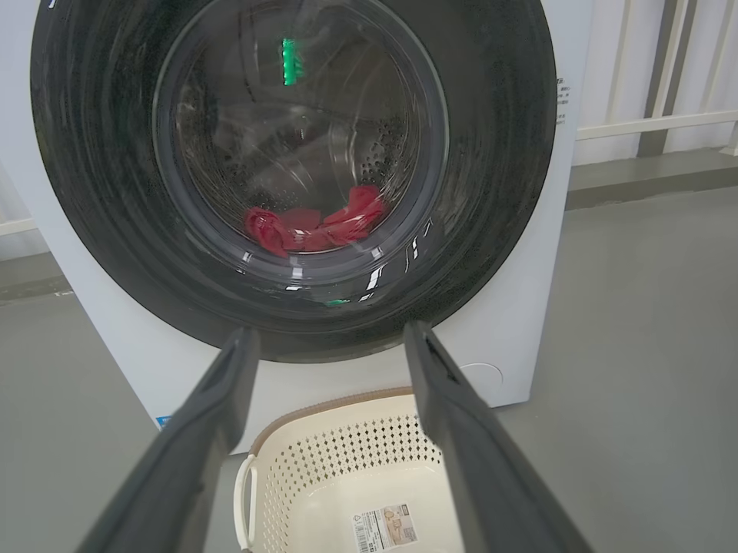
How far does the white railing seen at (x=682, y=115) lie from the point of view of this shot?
Close to 1083 millimeters.

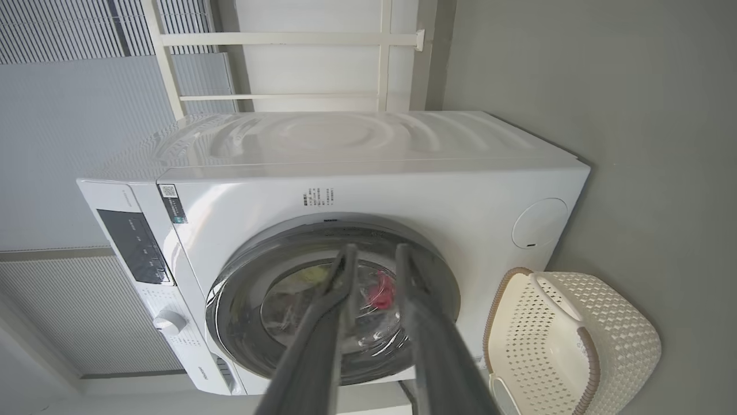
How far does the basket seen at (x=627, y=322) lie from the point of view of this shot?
Close to 363 millimeters.

